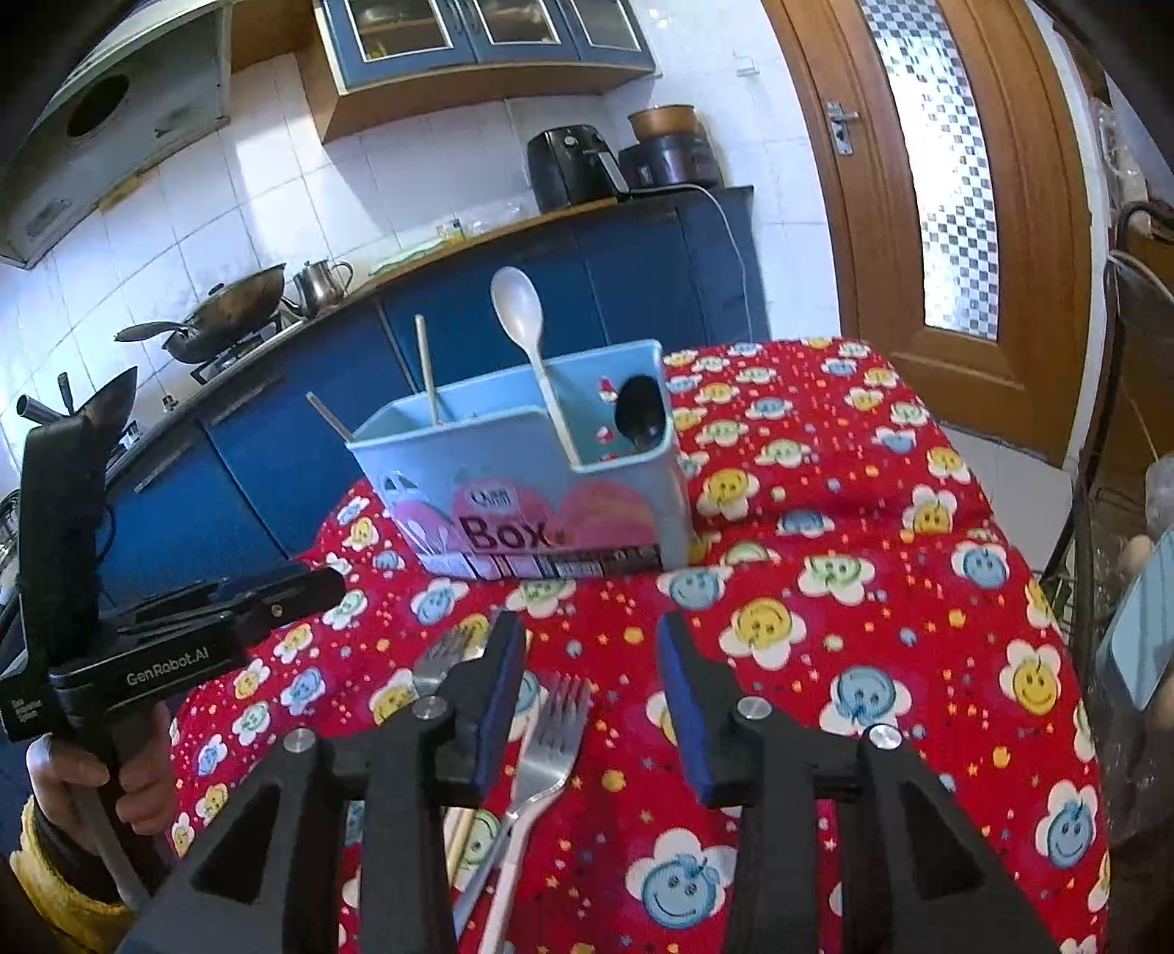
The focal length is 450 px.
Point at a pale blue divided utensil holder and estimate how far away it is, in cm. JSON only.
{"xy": [483, 492], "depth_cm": 23.2}
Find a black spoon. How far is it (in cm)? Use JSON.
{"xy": [642, 422], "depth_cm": 24.1}
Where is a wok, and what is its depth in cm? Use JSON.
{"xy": [234, 310], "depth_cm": 60.7}
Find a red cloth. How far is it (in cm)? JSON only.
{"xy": [878, 594], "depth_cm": 18.1}
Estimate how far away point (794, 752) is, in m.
0.062
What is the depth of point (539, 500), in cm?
22.9
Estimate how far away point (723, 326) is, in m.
1.298
